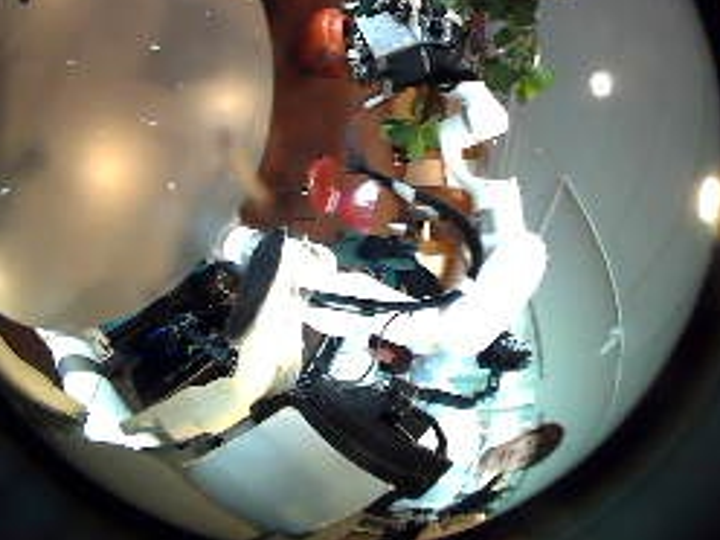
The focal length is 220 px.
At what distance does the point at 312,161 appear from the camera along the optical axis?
200.0cm

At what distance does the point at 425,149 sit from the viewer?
186.4 centimetres

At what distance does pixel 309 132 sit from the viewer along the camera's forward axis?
5.892 ft

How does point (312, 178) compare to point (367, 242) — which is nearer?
point (312, 178)

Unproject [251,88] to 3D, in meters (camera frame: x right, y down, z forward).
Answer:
(-0.256, -0.393, 0.343)

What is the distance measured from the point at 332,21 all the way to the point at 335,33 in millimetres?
110

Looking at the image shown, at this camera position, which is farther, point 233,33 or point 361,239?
point 361,239

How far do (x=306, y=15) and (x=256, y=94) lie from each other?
2026 millimetres

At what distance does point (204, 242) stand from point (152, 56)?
0.37m

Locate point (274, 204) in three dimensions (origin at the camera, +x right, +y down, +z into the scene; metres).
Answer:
(-0.691, -0.486, 1.665)

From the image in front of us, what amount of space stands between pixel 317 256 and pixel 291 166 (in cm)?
160.7

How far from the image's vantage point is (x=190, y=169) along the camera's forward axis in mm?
305

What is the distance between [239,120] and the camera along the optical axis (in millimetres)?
359

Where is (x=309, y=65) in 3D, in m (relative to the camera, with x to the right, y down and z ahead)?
(-0.392, -1.616, 1.213)

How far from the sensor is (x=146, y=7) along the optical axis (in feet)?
0.18

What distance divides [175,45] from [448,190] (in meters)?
7.38

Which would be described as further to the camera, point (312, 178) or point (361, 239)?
point (361, 239)

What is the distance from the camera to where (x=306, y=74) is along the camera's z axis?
142.6 cm

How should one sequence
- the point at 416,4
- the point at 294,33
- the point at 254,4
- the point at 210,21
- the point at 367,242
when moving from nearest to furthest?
1. the point at 416,4
2. the point at 210,21
3. the point at 254,4
4. the point at 294,33
5. the point at 367,242

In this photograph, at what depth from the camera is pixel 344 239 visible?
2.93 metres

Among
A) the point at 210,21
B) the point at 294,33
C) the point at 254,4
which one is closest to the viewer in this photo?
the point at 210,21

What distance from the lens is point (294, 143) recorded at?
164.4 cm

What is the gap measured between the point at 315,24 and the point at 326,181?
130.4 cm
